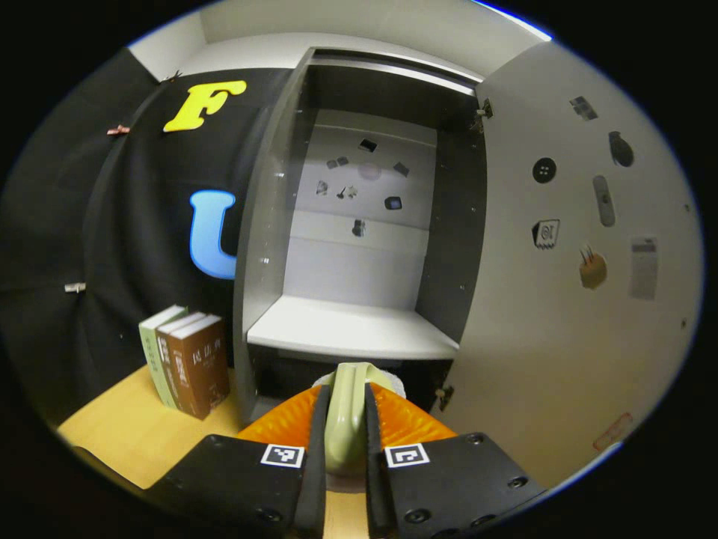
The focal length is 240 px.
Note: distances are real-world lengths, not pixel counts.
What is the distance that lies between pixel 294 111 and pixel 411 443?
0.500 m

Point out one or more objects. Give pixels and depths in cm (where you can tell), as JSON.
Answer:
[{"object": "books", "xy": [185, 360], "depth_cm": 32.9}, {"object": "cabinet", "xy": [354, 329], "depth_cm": 41.8}, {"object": "tabletop", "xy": [121, 437]}, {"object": "pale green cup", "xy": [345, 419], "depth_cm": 9.0}]

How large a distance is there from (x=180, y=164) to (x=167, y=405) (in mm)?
831

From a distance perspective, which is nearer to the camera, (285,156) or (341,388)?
(341,388)

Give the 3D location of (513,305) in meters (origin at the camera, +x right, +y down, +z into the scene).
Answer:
(0.199, 0.051, 0.258)

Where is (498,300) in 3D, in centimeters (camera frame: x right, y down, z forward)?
(19.5, 4.8, 29.1)

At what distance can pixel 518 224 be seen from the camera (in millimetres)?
265

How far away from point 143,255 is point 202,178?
36.3cm

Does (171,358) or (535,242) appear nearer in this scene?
(535,242)

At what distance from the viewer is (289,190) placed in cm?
47.5

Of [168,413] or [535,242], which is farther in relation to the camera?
[168,413]

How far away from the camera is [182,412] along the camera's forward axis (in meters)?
0.343

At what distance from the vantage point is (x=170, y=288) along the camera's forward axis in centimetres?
60.9

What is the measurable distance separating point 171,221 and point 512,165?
2.940 feet

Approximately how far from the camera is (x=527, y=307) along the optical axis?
0.232m

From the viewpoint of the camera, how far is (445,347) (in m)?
0.375

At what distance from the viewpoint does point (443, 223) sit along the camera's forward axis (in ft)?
1.751

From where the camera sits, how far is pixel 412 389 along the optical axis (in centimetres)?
48.4
